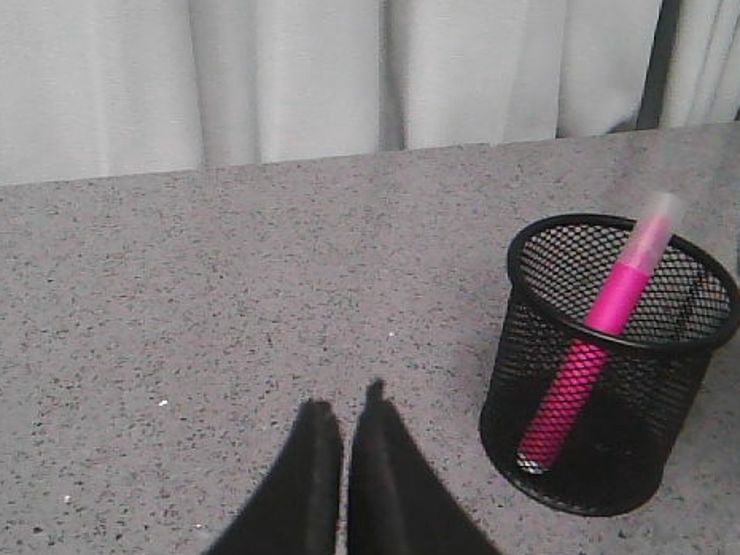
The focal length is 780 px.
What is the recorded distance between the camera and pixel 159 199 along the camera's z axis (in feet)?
1.666

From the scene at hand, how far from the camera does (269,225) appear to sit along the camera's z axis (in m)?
0.496

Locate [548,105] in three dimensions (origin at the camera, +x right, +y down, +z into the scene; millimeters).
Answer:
(141, -137, 621)

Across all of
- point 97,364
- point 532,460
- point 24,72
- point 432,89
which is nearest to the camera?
point 532,460

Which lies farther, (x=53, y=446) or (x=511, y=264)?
(x=53, y=446)

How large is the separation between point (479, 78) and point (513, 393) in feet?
1.032

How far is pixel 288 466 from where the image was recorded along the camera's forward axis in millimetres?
91

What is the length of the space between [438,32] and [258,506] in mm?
510

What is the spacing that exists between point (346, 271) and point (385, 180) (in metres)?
0.115

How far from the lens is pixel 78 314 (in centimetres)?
41.0

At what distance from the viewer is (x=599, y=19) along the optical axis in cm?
61.5

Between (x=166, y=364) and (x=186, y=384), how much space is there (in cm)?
1.8

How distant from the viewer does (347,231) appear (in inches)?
19.59

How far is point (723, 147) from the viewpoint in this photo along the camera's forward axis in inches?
25.37

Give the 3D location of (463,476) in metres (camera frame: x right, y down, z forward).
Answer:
(0.041, 0.086, 0.348)

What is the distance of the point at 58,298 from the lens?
0.419 meters

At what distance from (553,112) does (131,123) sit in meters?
0.329

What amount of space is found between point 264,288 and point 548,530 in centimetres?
19.8

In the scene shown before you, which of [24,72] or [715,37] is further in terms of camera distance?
[715,37]

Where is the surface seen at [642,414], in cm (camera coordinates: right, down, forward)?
(10.1, 5.1, 30.1)

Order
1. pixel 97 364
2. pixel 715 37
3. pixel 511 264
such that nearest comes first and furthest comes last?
pixel 511 264, pixel 97 364, pixel 715 37

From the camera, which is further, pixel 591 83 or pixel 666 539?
pixel 591 83

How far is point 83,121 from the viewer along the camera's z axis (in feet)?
1.640
